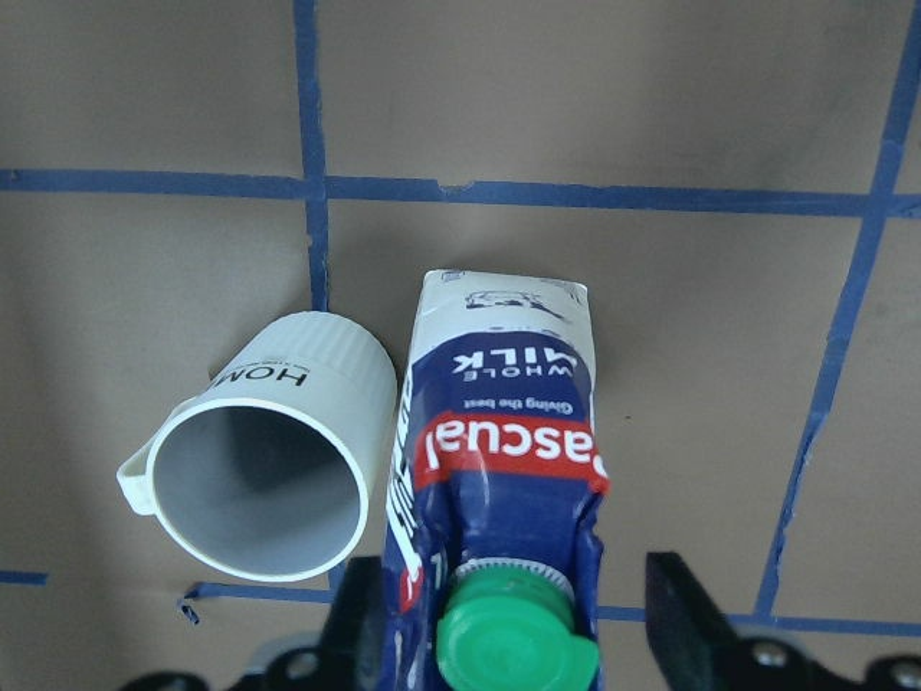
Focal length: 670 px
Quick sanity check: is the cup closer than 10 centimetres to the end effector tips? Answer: No
